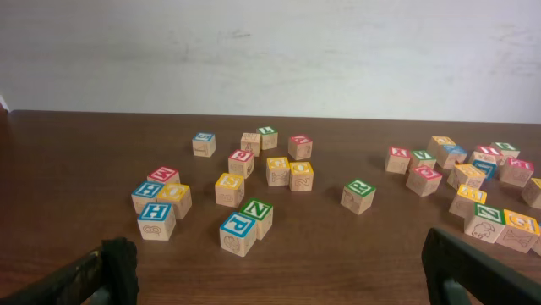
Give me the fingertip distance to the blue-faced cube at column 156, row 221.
around 23.4 centimeters
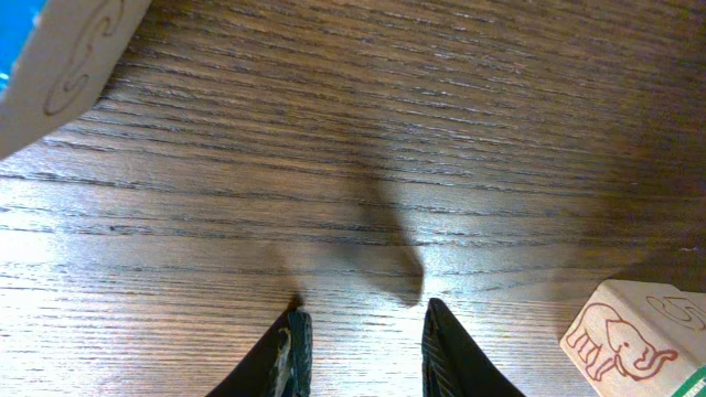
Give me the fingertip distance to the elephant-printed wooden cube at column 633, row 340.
around 8.0 centimeters
